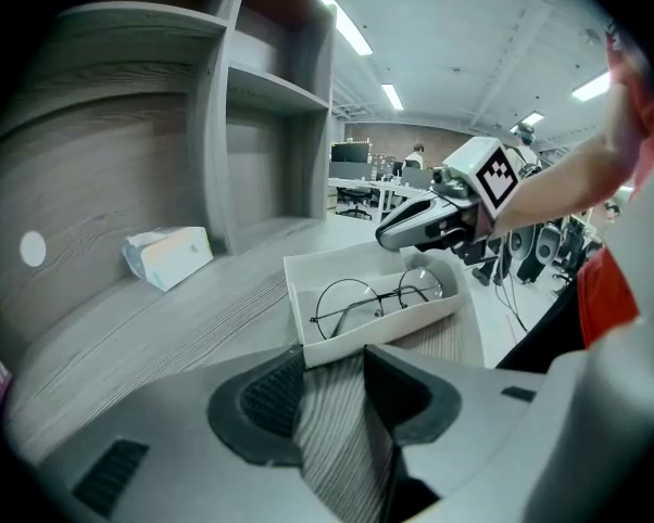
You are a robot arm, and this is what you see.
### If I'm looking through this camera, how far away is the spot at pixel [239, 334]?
12.2 cm.

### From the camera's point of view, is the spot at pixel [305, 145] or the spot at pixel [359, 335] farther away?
The spot at pixel [305, 145].

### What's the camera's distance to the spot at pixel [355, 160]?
206.4 cm.

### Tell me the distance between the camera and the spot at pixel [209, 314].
13.6 cm.

